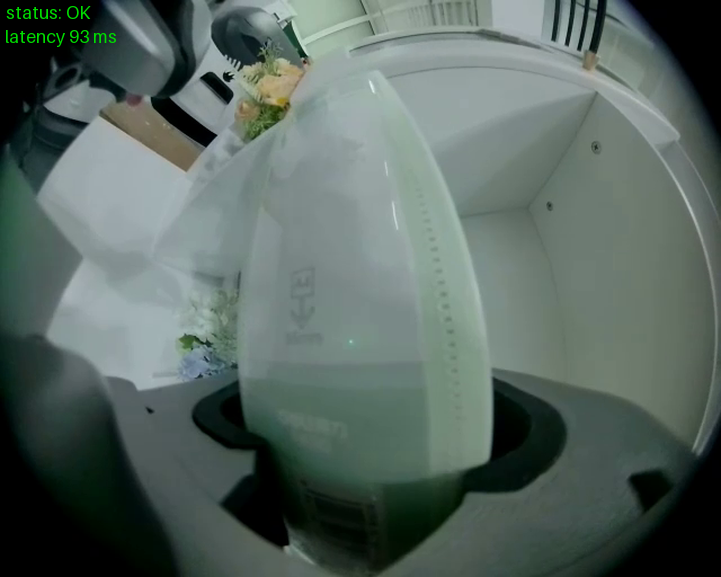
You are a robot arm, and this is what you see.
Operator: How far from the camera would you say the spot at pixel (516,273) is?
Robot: The camera is 21.8 centimetres from the spot at pixel (516,273).
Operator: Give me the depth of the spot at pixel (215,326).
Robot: The spot at pixel (215,326) sits about 21.4 centimetres away.
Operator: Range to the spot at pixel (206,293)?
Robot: It's about 39.3 centimetres away.
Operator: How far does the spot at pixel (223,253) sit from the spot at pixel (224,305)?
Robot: Around 13.8 centimetres, point to point.
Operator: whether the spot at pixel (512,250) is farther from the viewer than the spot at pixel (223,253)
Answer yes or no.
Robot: No
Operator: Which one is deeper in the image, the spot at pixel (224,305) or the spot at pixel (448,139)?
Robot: The spot at pixel (224,305) is the more distant one.
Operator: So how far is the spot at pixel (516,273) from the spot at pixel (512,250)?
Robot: My estimate is 3.9 centimetres.
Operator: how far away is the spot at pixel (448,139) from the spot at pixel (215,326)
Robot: 39.2 centimetres
